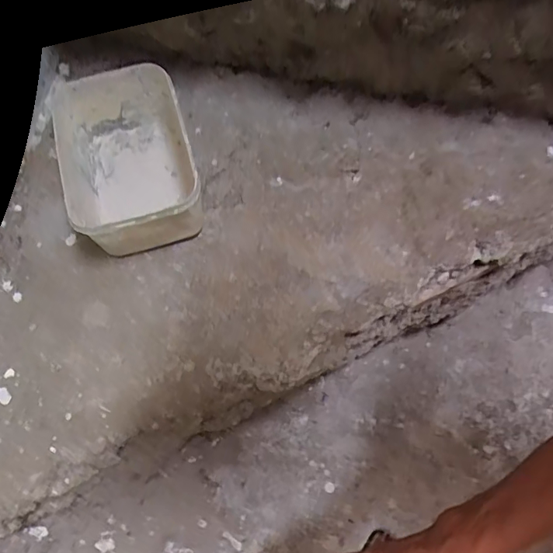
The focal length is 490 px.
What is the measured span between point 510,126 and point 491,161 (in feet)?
0.186

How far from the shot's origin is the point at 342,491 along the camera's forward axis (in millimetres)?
647

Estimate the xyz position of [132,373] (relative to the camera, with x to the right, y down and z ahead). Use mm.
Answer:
(-150, 101, 507)

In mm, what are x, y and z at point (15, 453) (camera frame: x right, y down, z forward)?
(-258, 175, 482)

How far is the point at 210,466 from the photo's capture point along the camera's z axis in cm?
65.4

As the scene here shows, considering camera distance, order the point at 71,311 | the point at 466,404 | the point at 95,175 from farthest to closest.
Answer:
the point at 466,404 > the point at 95,175 > the point at 71,311

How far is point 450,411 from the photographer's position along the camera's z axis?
683 millimetres

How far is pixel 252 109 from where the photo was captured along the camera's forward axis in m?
0.636

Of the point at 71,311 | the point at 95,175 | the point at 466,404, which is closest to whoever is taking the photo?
the point at 71,311

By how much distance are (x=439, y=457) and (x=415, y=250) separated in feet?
0.991

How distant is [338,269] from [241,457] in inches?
11.79

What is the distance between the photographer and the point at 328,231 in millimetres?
562

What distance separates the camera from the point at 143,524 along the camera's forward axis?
62.7 centimetres

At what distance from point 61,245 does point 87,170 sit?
0.097 m

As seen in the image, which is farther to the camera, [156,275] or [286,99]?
[286,99]

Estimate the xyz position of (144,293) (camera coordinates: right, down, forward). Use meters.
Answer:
(-0.149, 0.019, 0.548)

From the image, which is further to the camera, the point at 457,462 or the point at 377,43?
the point at 457,462

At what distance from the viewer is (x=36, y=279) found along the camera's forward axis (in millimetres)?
560

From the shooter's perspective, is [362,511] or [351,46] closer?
[351,46]

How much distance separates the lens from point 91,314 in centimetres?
53.7

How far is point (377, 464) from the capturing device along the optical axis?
25.83 inches

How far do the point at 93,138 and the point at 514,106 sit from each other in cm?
51.6

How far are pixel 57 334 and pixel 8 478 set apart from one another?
0.146m
